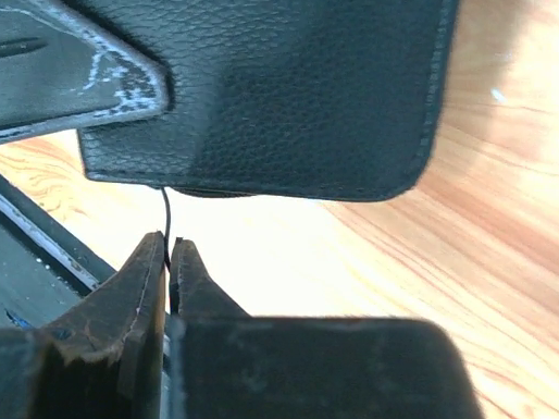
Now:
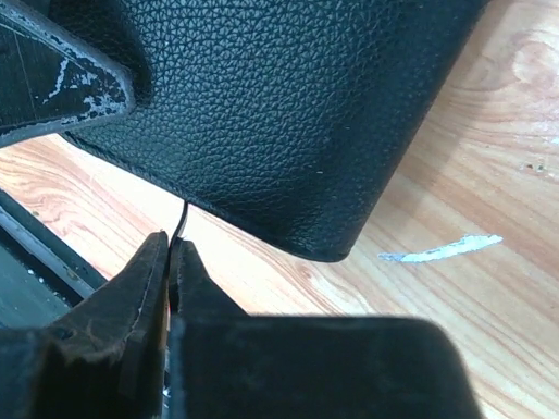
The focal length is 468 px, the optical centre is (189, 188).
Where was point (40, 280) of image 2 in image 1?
[47, 267]
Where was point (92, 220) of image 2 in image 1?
[86, 203]
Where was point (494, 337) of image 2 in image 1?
[399, 261]
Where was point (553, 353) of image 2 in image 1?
[444, 267]
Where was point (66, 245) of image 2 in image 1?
[68, 232]
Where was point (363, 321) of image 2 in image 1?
on the gripper
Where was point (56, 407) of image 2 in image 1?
on the gripper
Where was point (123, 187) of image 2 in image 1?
hidden
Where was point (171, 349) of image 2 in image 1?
on the gripper
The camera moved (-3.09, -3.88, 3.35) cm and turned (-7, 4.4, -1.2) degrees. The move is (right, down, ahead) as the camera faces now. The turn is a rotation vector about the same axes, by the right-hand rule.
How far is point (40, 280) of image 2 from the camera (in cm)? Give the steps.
Same point in image 1: (47, 267)
Lens distortion: small
Corrected for the turn = (47, 267) rotated by (7, -4.4, 1.2) degrees = (8, 207)
Disparity in y = 207 - 280 = -73 px
Pixels from centre = 207 - 188 = 19 px
Depth = (focal length * move down - pixels from centre * move ahead) / disparity = (468 * (-3.88) - 19 * 3.35) / (-73) = (-1815.84 - 63.65) / (-73) = -1879.49 / (-73) = 25.7 cm
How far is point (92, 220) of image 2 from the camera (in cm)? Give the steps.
Same point in image 1: (86, 203)
Lens distortion: small
Corrected for the turn = (86, 203) rotated by (7, -4.4, 1.2) degrees = (47, 143)
Disparity in y = 143 - 220 = -77 px
Pixels from centre = 143 - 188 = -45 px
Depth = (focal length * move down - pixels from centre * move ahead) / disparity = (468 * (-3.88) - (-45) * 3.35) / (-77) = (-1815.84 - (-150.75)) / (-77) = -1665.09 / (-77) = 21.6 cm
